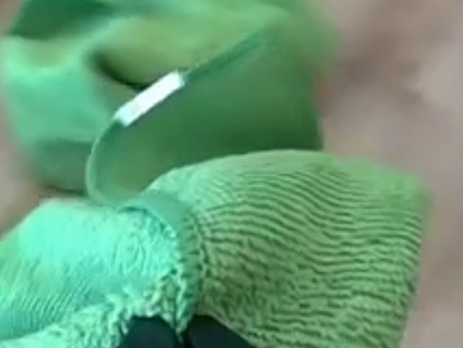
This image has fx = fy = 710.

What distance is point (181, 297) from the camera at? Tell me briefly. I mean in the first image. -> Maybe 108 mm.
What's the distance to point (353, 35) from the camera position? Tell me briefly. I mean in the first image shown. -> Roughly 509 mm.
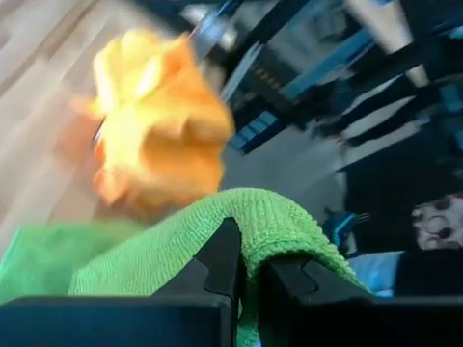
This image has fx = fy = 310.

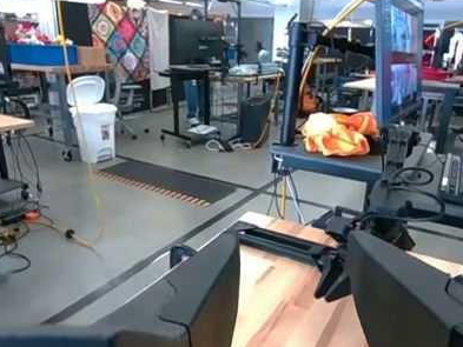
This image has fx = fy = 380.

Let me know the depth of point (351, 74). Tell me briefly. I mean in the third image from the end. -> 494 mm or so.
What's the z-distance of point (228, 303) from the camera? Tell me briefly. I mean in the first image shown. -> Depth: 115 mm.
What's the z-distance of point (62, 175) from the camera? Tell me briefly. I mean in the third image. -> It's 4030 mm away.
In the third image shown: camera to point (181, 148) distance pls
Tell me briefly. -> Point (181, 148) sits about 5138 mm away.
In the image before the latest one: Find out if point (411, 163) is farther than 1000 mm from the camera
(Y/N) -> Y
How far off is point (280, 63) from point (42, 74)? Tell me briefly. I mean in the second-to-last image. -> Roughly 2777 mm in a straight line.
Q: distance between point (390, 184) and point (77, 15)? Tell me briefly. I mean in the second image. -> roughly 2430 mm
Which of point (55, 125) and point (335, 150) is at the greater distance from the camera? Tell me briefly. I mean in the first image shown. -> Point (335, 150) is further.
